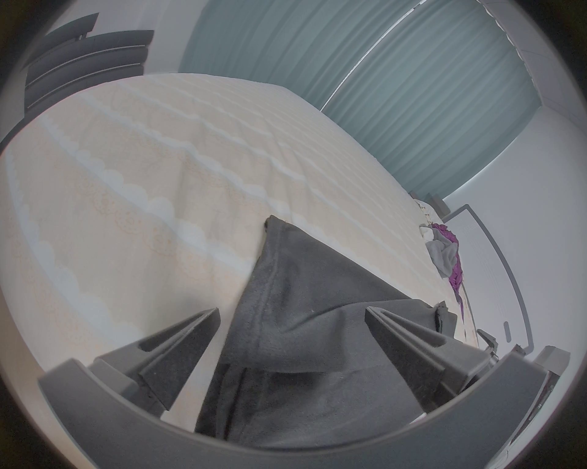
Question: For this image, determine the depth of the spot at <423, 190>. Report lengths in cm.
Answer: About 149.7 centimetres

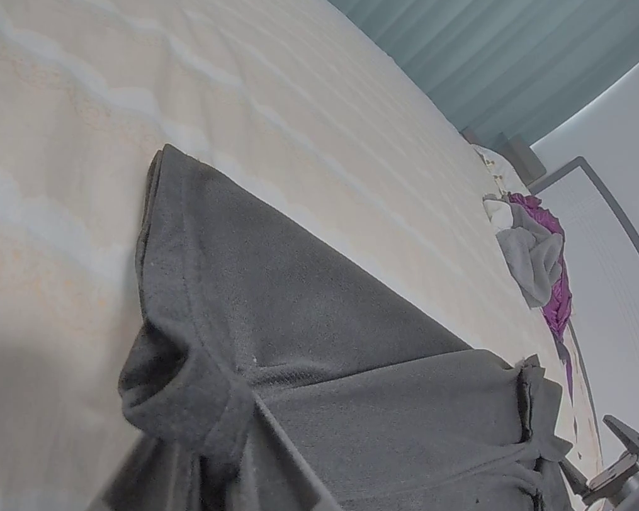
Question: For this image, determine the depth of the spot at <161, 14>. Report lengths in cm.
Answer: About 17.4 centimetres

